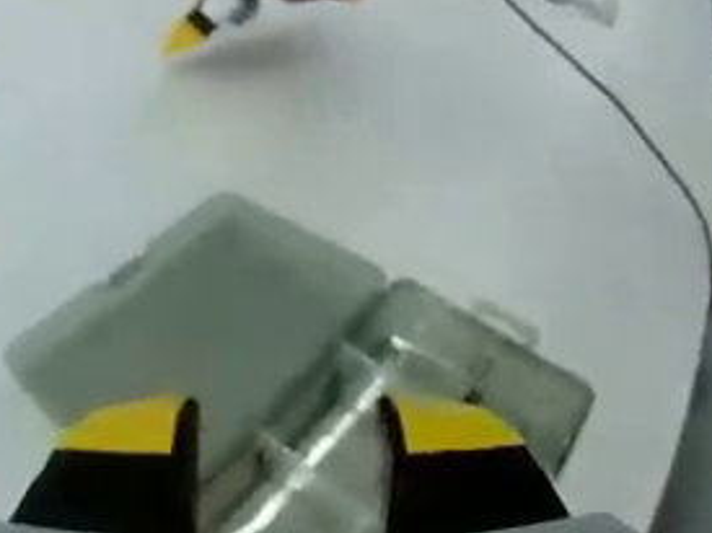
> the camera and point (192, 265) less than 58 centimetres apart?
Yes
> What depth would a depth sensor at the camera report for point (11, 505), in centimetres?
20.8
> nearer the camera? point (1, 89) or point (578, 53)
point (1, 89)
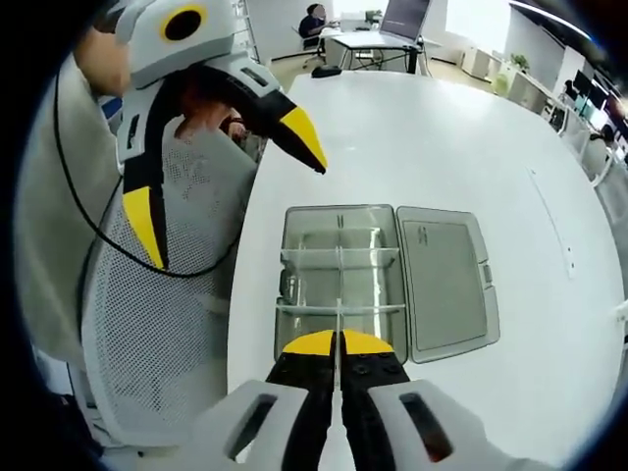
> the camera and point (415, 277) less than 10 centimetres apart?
No
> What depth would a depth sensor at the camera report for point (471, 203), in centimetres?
26.2
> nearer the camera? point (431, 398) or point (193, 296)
point (431, 398)
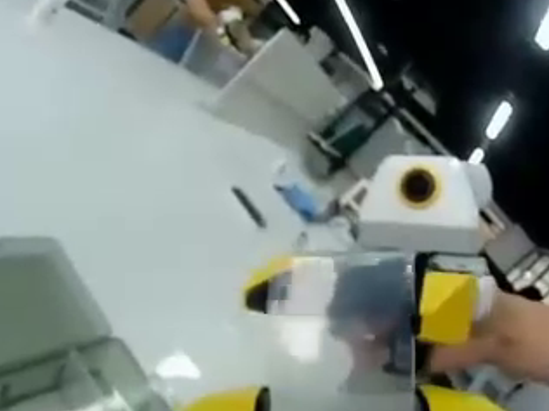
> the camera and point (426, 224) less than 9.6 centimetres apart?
No
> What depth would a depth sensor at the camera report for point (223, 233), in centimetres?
63.7
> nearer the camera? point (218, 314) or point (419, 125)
point (218, 314)
